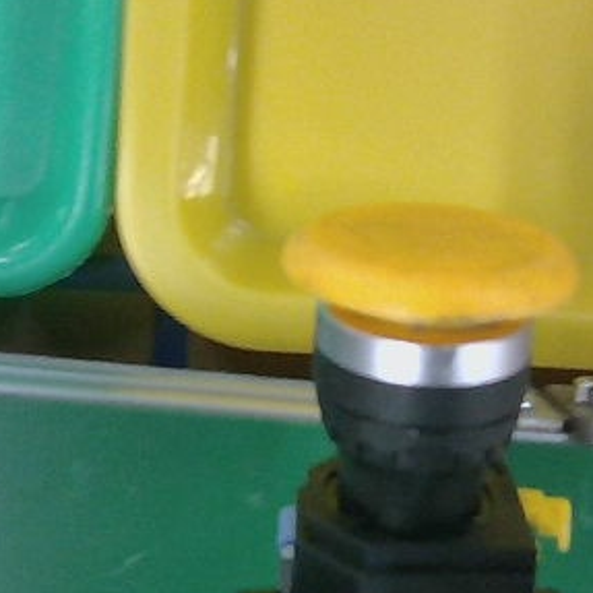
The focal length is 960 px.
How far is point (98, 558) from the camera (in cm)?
19.8
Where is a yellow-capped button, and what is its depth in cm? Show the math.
Pixel: (418, 265)
Endpoints: (283, 254), (574, 277)
Size in the image = √((574 - 283)² + (277 - 254)²) = 292 px
Actual size ≈ 4.0 cm
Depth = focal length · actual size / size in the image = 960 · 4.0 / 292 = 13.2 cm
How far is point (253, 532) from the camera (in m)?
0.199
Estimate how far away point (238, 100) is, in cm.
24.6
